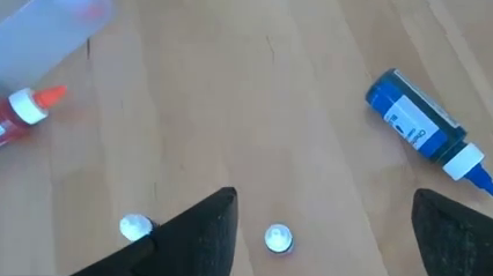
- the white cap at pixel (135, 225) L/R of the fingertips: Left
- fingertip approach distance the white cap at pixel (135, 225): 12.5 centimetres
- approach-axis distance from fingertips to the blue-labelled bottle at pixel (411, 111): 17.6 centimetres
- the red bottle at pixel (2, 119) distance from fingertips: 30.6 centimetres
- hand-cam up/down offset from the gripper's centerline to the white cap at pixel (135, 225): Down by 8.2 centimetres
- the blue-labelled bottle at pixel (411, 111) lateral position vs fingertips: Right by 8.1 centimetres
